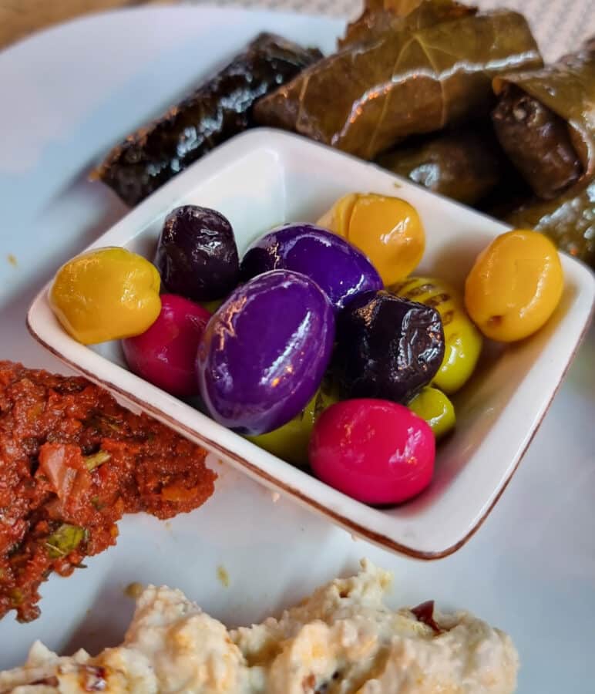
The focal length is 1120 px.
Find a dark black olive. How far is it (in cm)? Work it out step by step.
Location: (387, 347)
Opposite edges: (339, 379), (438, 313)
Span in pixels = √((438 − 339)² + (379 − 313)²) = 119 px
True span ≈ 2.0 cm
Distance = focal length × true span / span in pixels = 1120 × 2.0 / 119 = 18.8 cm
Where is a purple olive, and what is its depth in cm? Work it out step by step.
Location: (266, 352)
Opposite edges: (227, 426), (304, 276)
Span in pixels = √((304 − 227)² + (426 − 276)²) = 169 px
True span ≈ 2.8 cm
Distance = focal length × true span / span in pixels = 1120 × 2.8 / 169 = 18.6 cm
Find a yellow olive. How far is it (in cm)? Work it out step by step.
Location: (452, 326)
Opposite edges: (425, 277), (466, 380)
Span in pixels = √((466 − 425)² + (380 − 277)²) = 111 px
True span ≈ 2.1 cm
Distance = focal length × true span / span in pixels = 1120 × 2.1 / 111 = 21.2 cm
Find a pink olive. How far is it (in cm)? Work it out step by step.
Location: (372, 451)
Opposite edges: (312, 436), (432, 466)
Span in pixels = √((432 − 312)² + (466 − 436)²) = 124 px
True span ≈ 2.0 cm
Distance = focal length × true span / span in pixels = 1120 × 2.0 / 124 = 18.1 cm
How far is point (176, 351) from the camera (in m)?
0.197
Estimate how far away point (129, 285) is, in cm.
19.3
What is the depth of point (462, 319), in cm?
21.1
